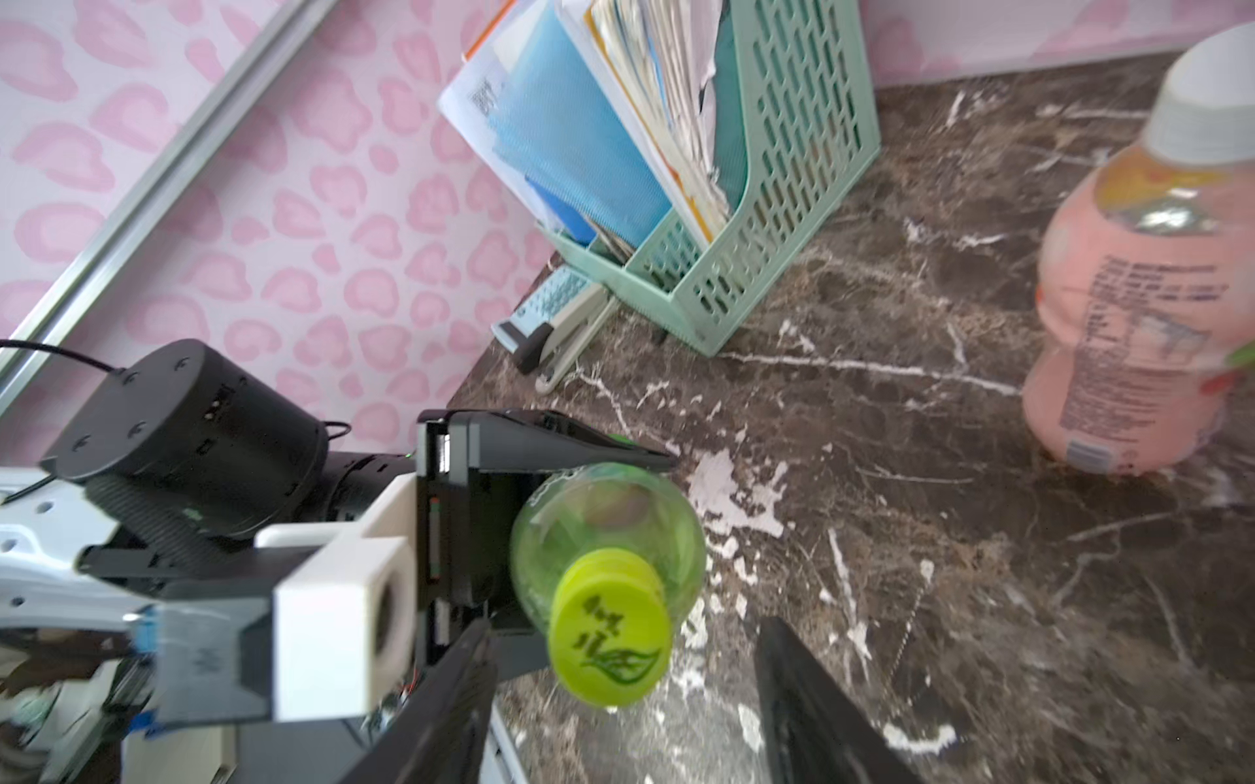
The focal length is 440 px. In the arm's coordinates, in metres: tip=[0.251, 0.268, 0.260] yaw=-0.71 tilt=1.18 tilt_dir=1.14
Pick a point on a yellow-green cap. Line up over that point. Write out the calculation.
Yellow-green cap: at (612, 641)
Spot straight below the gripper: (640, 647)
Error right in the picture: about -0.006 m
Error up in the picture: about 0.000 m
Picture right, in the arm's axes = (cos(yaw), sin(yaw)) = (cos(-0.71), sin(-0.71)) = (0.758, -0.652)
Picture up, in the arm's axes = (-sin(yaw), cos(yaw)) = (0.652, 0.758)
Move = error right * picture right + error up * picture up = -0.006 * (0.758, -0.652) + 0.000 * (0.652, 0.758) = (-0.005, 0.004) m
Target = tip + move = (0.251, 0.268) + (-0.005, 0.004) = (0.246, 0.272) m
Distance to move = sqrt((-0.005)^2 + 0.004^2) = 0.006 m
Lined up to begin with (within 0.02 m)? 0.006 < 0.02, so yes
